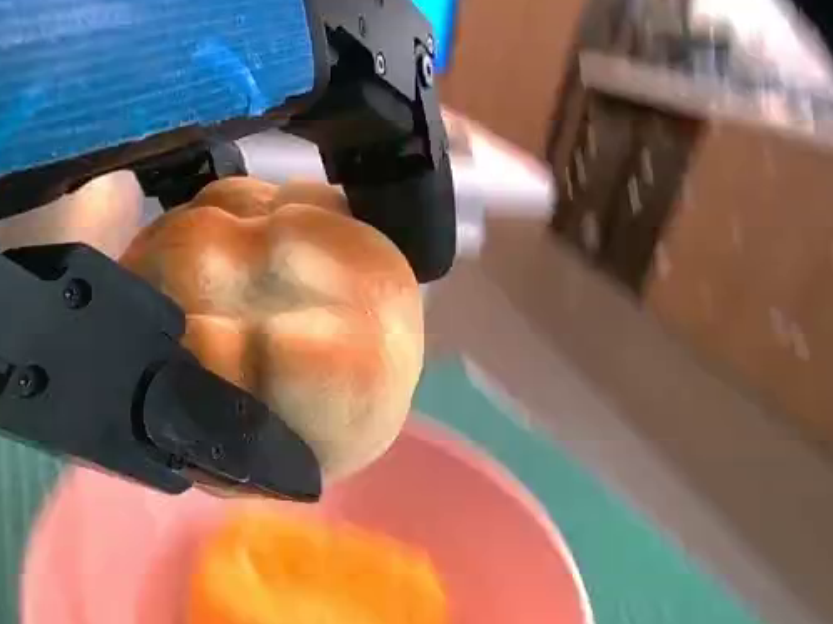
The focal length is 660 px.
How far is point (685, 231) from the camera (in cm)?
265.0
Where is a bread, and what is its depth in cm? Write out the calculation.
Position in the image: (292, 598)
Edge pixels: (189, 590), (447, 604)
Apparent span = √((447 - 189)² + (604 - 590)²) = 258 px
Physical span ≈ 10.8 cm
Distance = focal length × physical span / apparent span = 660 × 10.8 / 258 = 27.6 cm
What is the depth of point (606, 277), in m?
3.160
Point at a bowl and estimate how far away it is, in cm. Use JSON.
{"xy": [111, 546], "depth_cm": 25.2}
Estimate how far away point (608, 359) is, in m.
2.437
